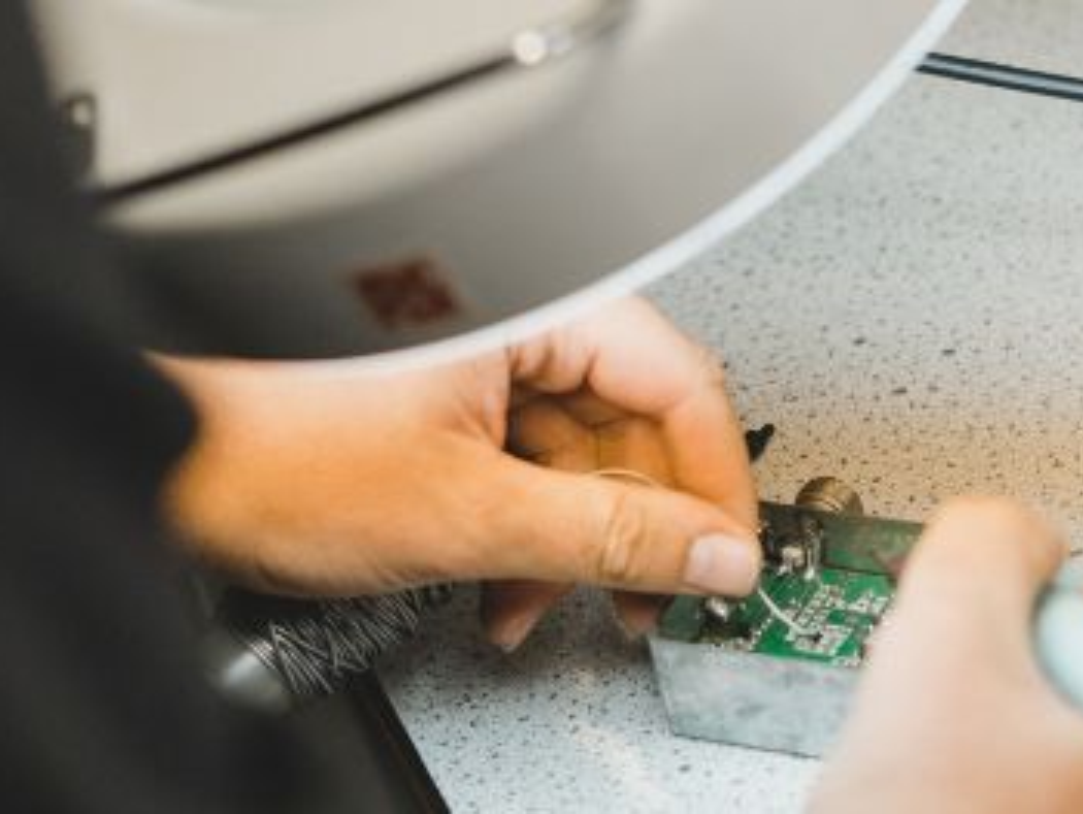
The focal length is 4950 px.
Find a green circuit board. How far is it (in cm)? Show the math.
Pixel: (806, 586)
Opposite edges: (666, 639), (917, 530)
Apparent size = √((917 - 666)² + (639 - 530)²) = 274 px
Actual size ≈ 6.6 cm
Distance from the camera = focal length · actual size / apparent size = 4950 · 6.6 / 274 = 119.2 cm
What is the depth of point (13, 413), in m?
0.851
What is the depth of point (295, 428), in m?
1.252
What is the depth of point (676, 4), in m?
0.917
